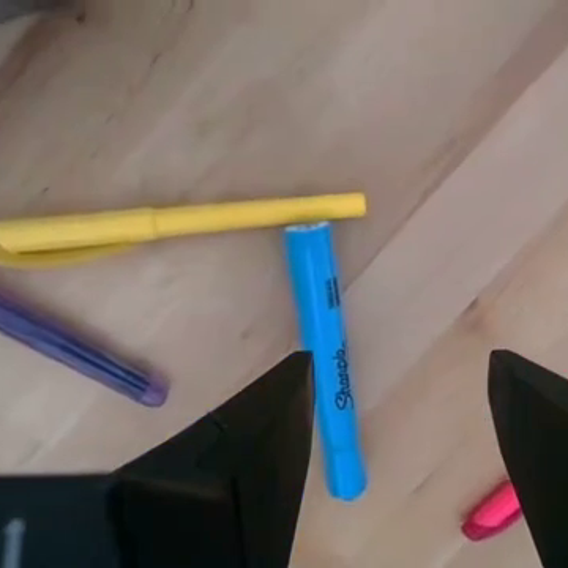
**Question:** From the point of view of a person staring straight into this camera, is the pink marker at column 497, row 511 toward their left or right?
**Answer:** left

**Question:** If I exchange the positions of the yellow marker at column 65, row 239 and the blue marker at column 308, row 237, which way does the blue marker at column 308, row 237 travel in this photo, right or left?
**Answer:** left

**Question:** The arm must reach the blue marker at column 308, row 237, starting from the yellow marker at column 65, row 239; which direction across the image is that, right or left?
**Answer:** right

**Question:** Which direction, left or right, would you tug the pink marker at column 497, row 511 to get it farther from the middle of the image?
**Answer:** right

